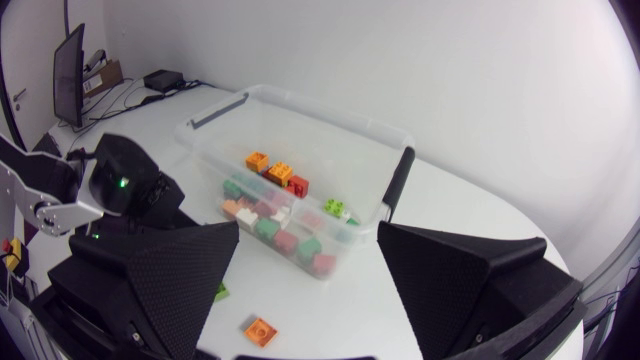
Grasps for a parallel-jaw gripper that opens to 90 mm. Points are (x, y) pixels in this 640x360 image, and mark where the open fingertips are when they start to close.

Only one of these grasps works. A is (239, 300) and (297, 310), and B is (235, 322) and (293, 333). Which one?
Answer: B

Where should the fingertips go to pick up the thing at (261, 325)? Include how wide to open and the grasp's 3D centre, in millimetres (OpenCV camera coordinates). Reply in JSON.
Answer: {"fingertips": [[247, 321], [279, 346]], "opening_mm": 54, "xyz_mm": [-62, 214, 232]}

